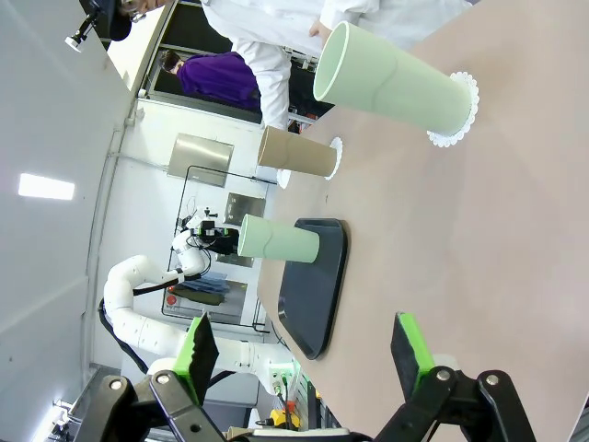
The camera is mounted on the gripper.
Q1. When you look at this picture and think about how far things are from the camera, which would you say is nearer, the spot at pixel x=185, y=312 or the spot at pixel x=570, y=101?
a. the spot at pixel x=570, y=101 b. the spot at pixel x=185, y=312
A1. a

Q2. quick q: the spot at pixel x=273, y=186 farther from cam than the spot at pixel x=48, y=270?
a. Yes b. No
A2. a

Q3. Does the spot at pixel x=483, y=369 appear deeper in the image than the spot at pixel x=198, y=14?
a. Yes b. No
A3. b

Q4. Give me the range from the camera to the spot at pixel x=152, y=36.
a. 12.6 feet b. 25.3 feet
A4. a

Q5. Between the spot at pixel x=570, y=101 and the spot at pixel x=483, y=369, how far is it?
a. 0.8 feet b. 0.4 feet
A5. a

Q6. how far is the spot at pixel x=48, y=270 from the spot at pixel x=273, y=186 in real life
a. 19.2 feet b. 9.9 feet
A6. b

